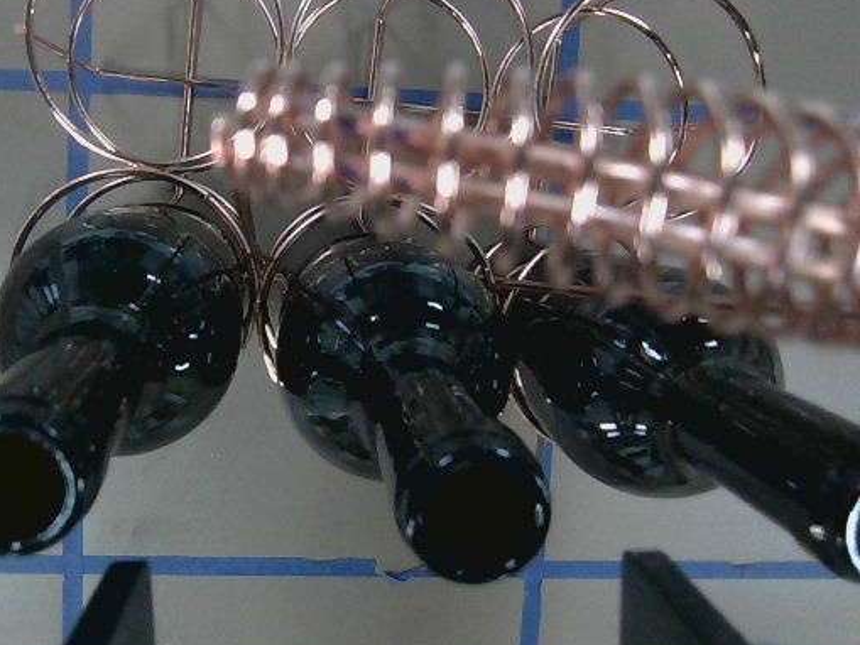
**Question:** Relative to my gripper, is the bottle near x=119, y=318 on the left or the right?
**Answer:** left

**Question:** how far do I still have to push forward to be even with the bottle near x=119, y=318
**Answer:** approximately 36 mm

